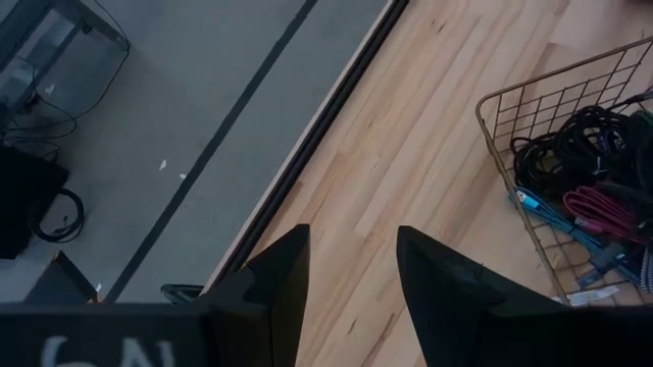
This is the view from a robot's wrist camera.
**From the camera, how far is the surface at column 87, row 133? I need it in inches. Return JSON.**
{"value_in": 84.1}

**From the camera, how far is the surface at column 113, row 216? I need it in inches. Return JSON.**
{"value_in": 71.8}

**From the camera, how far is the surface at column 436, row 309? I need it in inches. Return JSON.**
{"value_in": 3.1}

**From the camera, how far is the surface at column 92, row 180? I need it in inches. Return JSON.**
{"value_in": 77.7}

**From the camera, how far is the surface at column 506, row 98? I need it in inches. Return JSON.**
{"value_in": 19.5}

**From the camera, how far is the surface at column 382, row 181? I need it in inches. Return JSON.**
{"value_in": 20.3}

